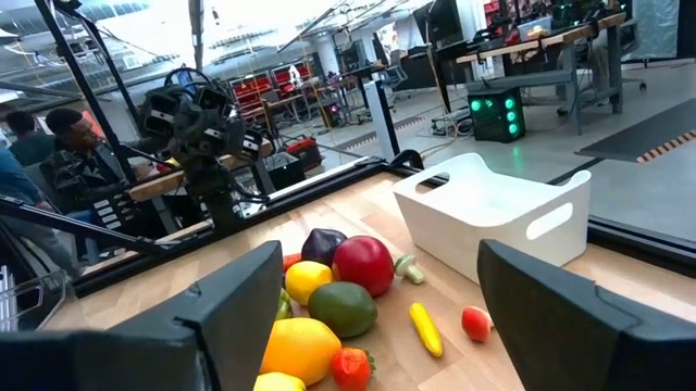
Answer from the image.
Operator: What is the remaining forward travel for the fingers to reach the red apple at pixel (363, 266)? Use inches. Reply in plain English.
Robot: In the pointing direction, the distance still to close between the jaws and the red apple at pixel (363, 266) is 9.1 inches.
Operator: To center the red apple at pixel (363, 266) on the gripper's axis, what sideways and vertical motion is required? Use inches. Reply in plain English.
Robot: The in-plane displacement from the gripper axis to the red apple at pixel (363, 266) amounts to 0.2 inches right and 5.7 inches down.
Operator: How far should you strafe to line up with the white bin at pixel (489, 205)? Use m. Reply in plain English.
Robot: The side offset from the fingertips to the white bin at pixel (489, 205) works out to 0.187 meters right.
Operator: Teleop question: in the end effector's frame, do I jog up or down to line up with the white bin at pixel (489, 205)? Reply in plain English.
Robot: To aim directly at the white bin at pixel (489, 205), the end effector must shift, in its own frame, down.
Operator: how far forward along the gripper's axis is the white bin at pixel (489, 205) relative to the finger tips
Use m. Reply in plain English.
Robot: Measured along the approach axis, the fingertips are short of the white bin at pixel (489, 205) by 0.362 meters.
